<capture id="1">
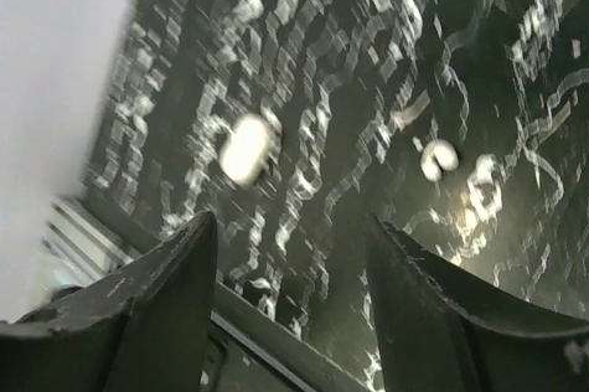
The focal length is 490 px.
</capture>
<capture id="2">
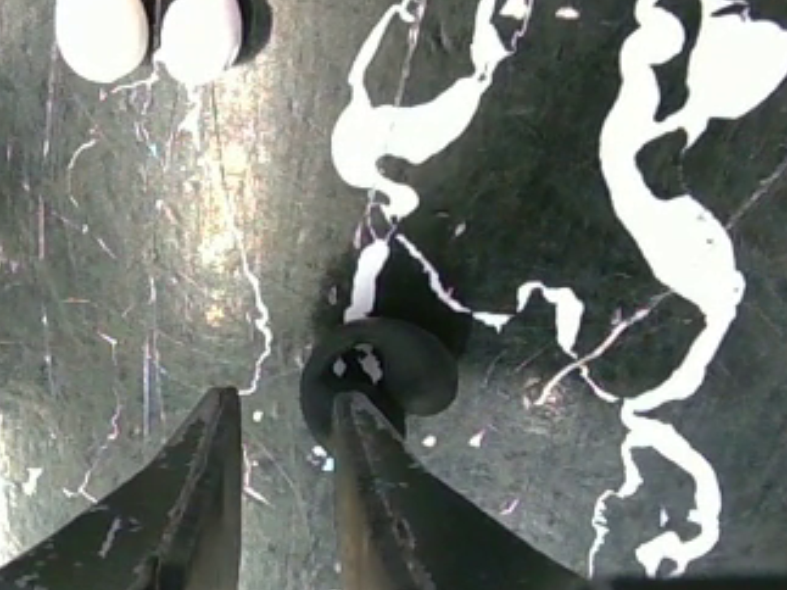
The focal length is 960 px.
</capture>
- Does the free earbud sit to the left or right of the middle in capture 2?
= left
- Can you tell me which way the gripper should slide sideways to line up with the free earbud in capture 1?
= right
